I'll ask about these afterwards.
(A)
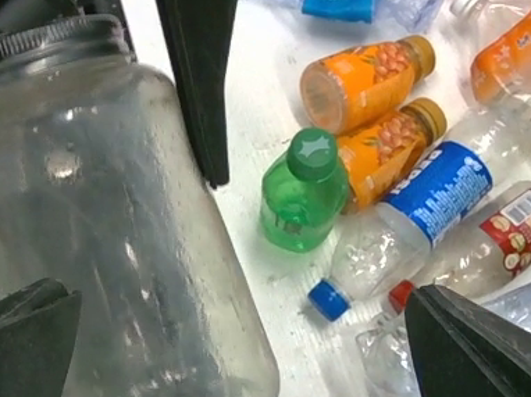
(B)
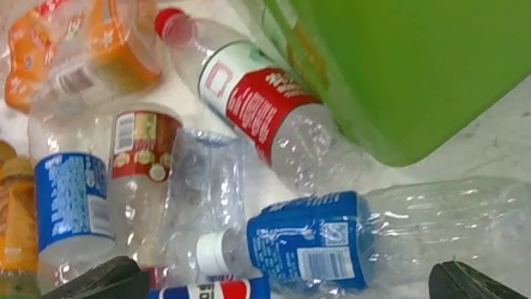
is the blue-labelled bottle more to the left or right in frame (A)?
right
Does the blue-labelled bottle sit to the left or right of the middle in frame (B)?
right
